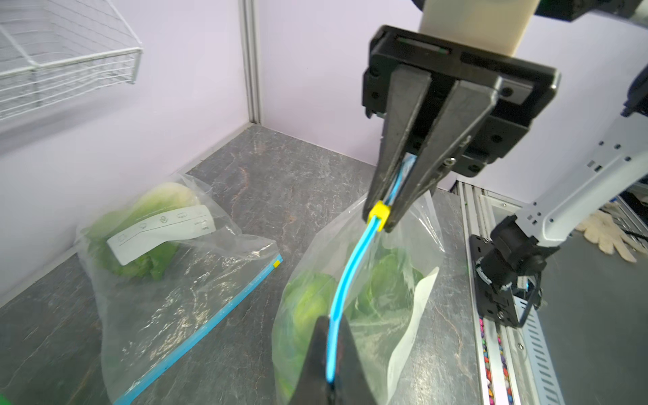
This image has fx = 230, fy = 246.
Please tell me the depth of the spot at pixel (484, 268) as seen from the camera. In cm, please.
47.6 centimetres.
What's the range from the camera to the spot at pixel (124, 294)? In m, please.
0.369 metres.
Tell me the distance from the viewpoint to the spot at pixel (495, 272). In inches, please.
18.0 inches.
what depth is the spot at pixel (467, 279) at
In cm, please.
48.4 centimetres.
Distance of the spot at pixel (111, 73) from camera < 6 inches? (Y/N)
N.
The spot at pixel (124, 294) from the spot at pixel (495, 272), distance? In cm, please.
67.4 centimetres.
